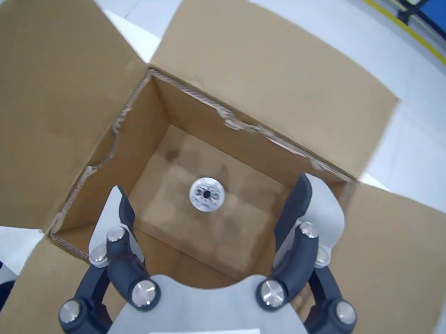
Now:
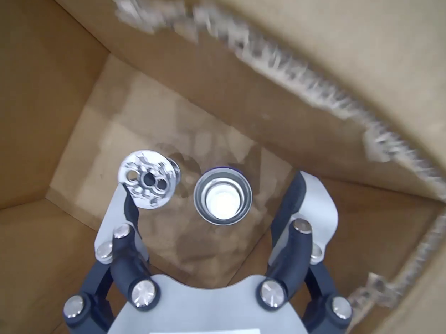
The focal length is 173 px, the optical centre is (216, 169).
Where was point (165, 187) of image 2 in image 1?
[217, 198]
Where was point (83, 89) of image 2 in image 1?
[157, 144]
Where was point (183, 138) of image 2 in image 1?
[217, 171]
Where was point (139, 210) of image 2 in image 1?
[190, 221]
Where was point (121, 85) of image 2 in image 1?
[177, 141]
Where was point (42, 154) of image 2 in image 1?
[130, 183]
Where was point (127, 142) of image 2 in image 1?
[181, 175]
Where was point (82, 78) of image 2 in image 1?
[159, 138]
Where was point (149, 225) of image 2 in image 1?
[196, 231]
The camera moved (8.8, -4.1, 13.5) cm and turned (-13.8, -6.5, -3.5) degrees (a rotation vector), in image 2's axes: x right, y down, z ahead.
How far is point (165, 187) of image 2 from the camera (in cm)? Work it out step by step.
In image 1: (217, 198)
Lens distortion: small
Without the rotation = (217, 198) rotated by (13.8, 6.5, 3.5) degrees = (236, 157)
Shift in x = 236 − 165 = 71 px
Pixels from centre = 236 − 216 = 20 px
Depth = (focal length × move right − pixels from centre × move ahead) ÷ shift = (173 × 8.8 − 20 × 13.5) ÷ 71 = (1522.4 − 270) ÷ 71 = 1252.4 ÷ 71 = 17.6 cm
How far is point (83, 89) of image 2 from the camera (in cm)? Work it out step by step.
In image 1: (157, 144)
Lens distortion: too large to triangulate
Depth by eye ≈ 20.3 cm
